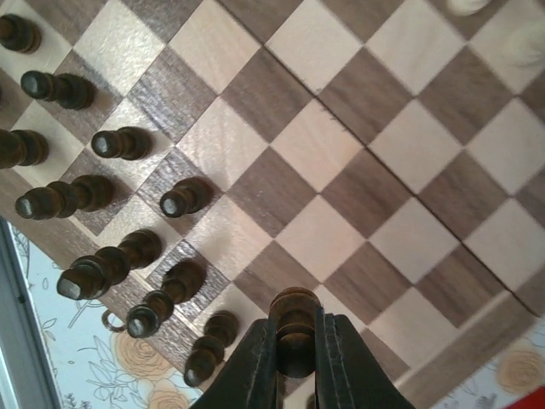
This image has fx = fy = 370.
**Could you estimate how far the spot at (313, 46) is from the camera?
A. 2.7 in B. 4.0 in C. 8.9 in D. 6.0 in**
D

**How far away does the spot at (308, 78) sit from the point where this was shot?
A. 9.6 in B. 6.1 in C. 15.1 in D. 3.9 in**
B

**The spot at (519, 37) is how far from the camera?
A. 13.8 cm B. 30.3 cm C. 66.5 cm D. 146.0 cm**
A

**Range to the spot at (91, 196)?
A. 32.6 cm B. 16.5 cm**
B

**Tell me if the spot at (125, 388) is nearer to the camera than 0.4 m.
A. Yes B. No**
A

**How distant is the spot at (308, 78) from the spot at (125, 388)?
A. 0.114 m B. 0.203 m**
B

